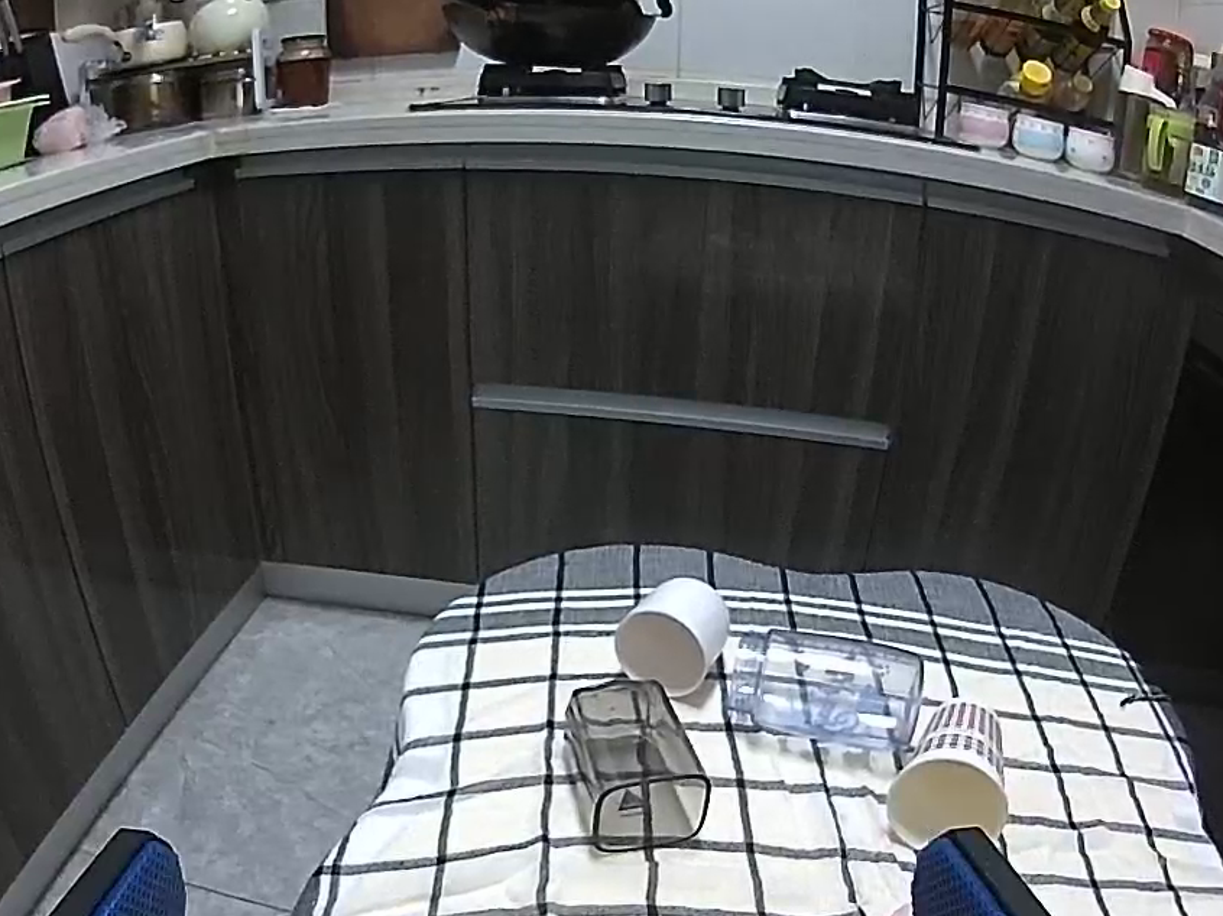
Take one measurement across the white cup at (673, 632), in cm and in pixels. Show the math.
Physical span ≈ 6.4 cm
Edges: (633, 609), (715, 657)
Span in the image = √((715 - 633)² + (657 - 609)²) = 95 px
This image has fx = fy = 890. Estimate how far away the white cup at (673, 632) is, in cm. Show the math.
Distance = focal length × physical span / span in the image = 890 × 6.4 / 95 = 60.0 cm
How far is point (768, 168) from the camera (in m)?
1.000
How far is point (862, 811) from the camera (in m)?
0.522
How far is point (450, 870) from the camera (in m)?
0.482
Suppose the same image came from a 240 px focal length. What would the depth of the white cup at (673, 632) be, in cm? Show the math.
Distance = focal length × physical span / span in the image = 240 × 6.4 / 95 = 16.2 cm
